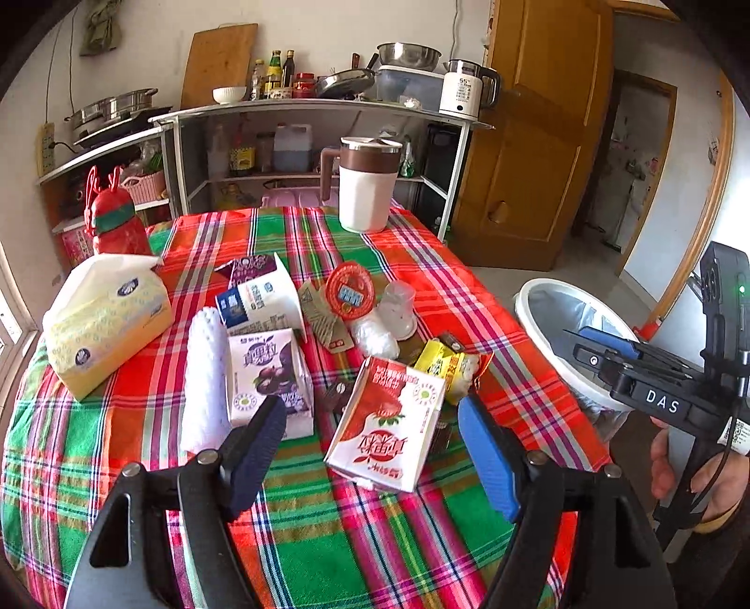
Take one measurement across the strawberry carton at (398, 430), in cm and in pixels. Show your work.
Actual size: about 5.0 cm
Edges: (345, 410), (430, 443)
Apparent size = sqrt((430 - 345)^2 + (443 - 410)^2) = 91 px
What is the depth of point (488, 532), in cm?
13.6
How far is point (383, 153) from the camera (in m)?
0.33
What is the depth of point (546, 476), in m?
0.06
